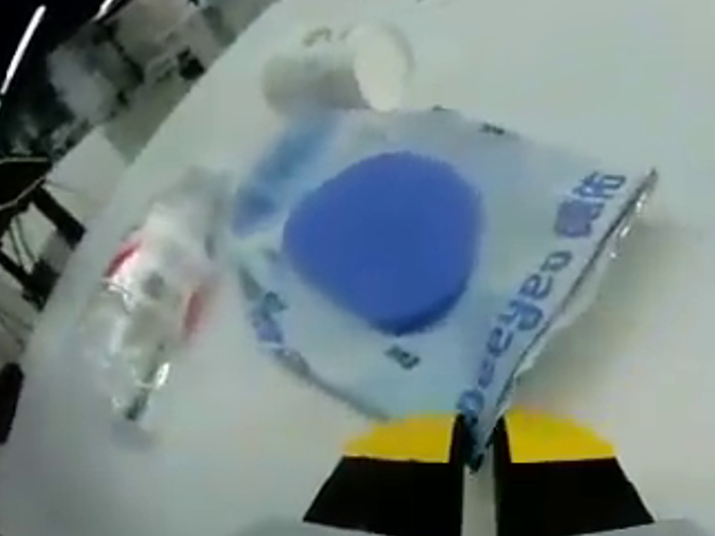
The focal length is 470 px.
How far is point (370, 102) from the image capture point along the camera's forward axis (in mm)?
256

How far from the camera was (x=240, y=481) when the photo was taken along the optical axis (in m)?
0.176

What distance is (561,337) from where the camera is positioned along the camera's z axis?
13.3 centimetres

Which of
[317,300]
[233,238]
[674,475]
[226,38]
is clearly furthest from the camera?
[226,38]

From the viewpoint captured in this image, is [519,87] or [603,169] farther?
[519,87]

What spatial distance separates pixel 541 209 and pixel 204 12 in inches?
178.64

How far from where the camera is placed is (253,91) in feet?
1.605

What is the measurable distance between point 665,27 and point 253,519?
0.297m

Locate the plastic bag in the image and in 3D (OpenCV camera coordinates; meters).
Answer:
[421,264], at (0.023, -0.001, 0.169)

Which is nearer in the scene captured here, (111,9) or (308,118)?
(308,118)

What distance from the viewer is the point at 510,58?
23.9cm

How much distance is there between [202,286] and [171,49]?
192.09 inches

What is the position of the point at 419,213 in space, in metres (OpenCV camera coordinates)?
(0.025, -0.022, 0.185)

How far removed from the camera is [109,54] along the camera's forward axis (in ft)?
14.107

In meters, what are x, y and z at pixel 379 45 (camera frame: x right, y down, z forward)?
(0.009, -0.128, 0.251)

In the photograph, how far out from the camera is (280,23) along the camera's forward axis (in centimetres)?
69.5

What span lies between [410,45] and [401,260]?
0.741ft

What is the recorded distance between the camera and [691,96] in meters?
0.147
